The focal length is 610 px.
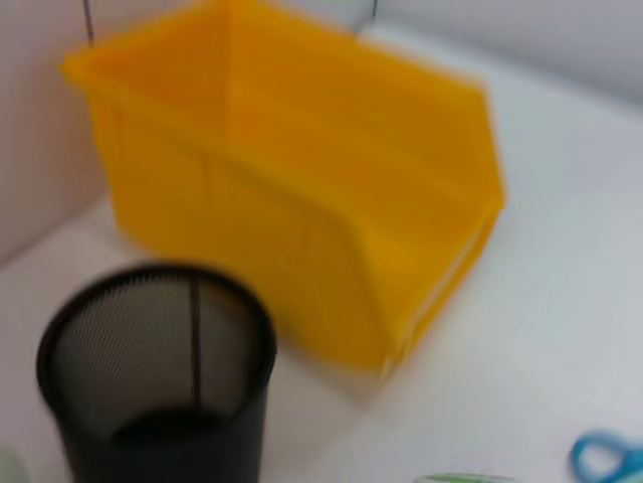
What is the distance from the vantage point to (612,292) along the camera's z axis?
0.41 metres

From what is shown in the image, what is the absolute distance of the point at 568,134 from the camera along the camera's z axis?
1.814 feet

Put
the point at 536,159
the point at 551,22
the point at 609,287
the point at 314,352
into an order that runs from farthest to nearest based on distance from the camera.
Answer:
the point at 551,22 → the point at 536,159 → the point at 609,287 → the point at 314,352

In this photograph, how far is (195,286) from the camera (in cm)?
25.5

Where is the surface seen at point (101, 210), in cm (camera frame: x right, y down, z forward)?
(-14.6, -2.3, 42.2)

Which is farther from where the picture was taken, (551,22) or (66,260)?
(551,22)

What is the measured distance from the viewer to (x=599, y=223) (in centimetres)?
46.5

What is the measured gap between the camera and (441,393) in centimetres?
34.3

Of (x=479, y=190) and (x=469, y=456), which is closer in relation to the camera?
(x=469, y=456)

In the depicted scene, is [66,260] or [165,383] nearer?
[165,383]

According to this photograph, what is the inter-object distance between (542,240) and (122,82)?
302 mm

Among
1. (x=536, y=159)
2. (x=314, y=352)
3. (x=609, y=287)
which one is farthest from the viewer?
(x=536, y=159)

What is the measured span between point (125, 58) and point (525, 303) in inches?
11.25

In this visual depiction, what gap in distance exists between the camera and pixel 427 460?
313 millimetres

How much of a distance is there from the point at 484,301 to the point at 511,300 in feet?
0.06

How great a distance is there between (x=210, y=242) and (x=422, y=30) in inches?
18.34

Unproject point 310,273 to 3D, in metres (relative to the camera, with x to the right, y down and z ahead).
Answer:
(-0.002, 0.014, 0.304)

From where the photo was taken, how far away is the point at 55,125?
365mm

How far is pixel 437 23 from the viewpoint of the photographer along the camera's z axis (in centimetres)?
68.6

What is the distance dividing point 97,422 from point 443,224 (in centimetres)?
22.8

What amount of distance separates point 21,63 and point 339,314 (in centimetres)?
21.4

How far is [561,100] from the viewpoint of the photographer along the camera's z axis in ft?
1.96

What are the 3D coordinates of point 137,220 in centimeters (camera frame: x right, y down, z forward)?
(-11.0, -1.5, 38.0)
